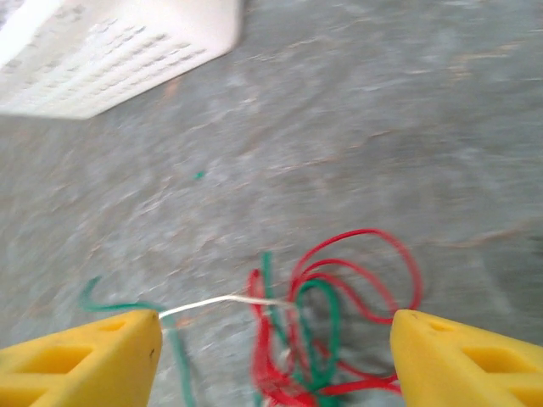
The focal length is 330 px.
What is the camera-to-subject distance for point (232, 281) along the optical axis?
0.185 metres

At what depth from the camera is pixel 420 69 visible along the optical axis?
14.2 cm

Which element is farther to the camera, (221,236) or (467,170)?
(221,236)

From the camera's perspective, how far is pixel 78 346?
0.071 meters

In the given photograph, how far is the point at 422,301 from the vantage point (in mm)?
128

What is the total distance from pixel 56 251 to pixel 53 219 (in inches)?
1.47

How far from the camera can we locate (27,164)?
15.78 inches

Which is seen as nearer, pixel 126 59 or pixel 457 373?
pixel 457 373

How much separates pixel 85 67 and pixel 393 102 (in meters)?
0.174

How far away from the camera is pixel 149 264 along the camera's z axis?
23.0cm

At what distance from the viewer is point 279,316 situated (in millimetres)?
164

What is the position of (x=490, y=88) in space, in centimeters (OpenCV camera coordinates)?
(8.2, -4.3, 12.5)

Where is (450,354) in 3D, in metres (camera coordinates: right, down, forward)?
(0.035, 0.031, 0.066)

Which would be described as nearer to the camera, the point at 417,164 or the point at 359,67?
the point at 417,164

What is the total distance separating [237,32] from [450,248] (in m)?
0.173

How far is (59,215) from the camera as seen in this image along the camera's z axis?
327mm

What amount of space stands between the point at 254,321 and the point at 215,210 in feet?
0.225
